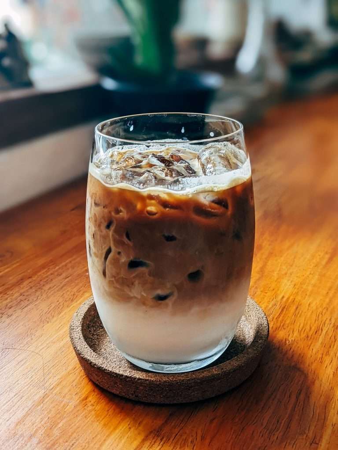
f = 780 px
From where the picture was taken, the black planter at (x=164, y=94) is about 76.4 centimetres away.
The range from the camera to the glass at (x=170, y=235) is 35.4 centimetres.
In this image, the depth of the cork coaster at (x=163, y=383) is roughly 36.5 centimetres.
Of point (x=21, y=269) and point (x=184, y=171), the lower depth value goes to point (x=184, y=171).
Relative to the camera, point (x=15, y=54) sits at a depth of 73.0 centimetres.
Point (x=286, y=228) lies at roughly 57.6 centimetres from the camera.
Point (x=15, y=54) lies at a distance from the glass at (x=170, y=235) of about 43.6 centimetres.
